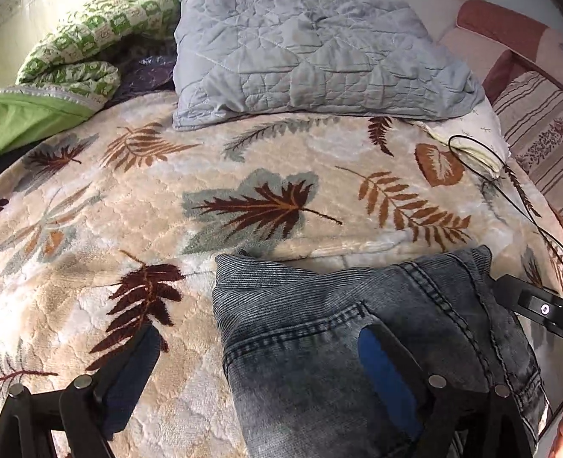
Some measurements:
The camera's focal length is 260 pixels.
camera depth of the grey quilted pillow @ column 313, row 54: 361 mm
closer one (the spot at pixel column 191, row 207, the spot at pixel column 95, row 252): The spot at pixel column 95, row 252
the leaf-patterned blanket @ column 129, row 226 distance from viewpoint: 226 mm
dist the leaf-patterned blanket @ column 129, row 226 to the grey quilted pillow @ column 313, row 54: 374 mm
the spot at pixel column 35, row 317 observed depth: 134 mm
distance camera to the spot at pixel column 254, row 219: 246 mm
